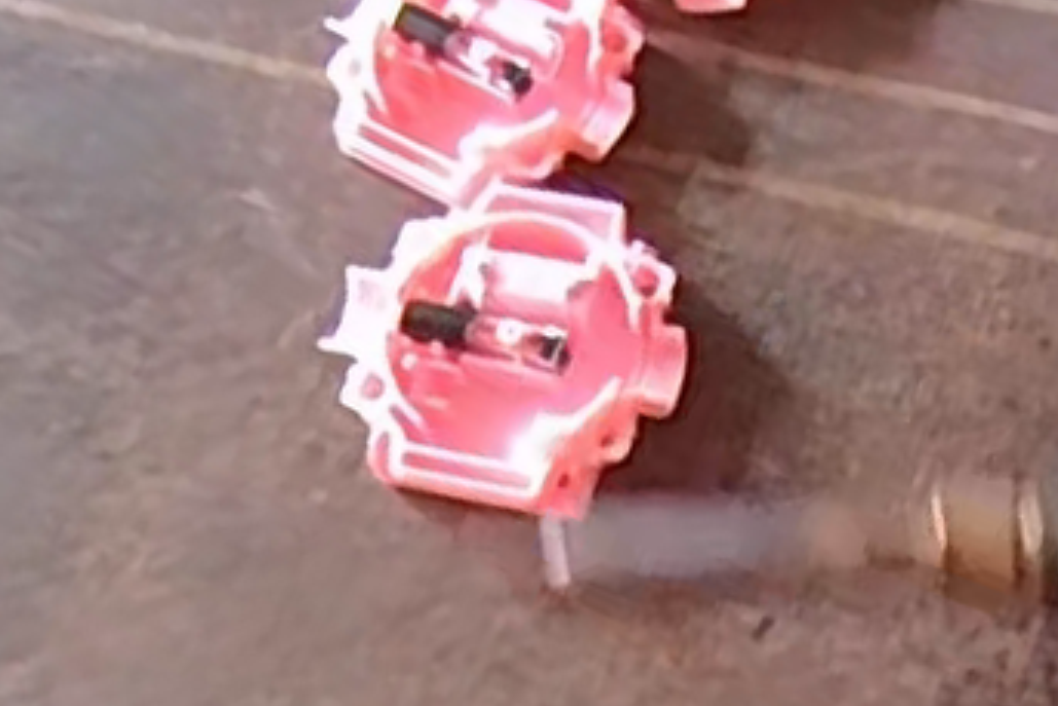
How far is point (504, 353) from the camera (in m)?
0.285
